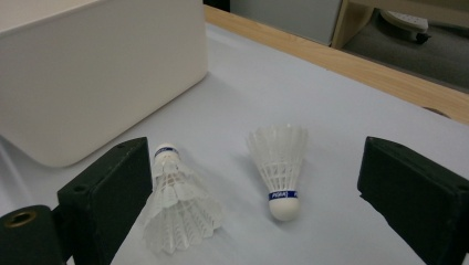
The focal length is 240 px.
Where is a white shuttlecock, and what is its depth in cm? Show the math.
Pixel: (275, 141)
Opposite edges: (277, 126), (277, 218)
Apparent span = 218 - 126 = 92 px
Actual span: about 7.9 cm
Depth = focal length * actual span / apparent span = 240 * 7.9 / 92 = 20.6 cm
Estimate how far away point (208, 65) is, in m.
0.382
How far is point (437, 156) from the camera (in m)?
0.252
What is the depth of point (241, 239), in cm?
20.7
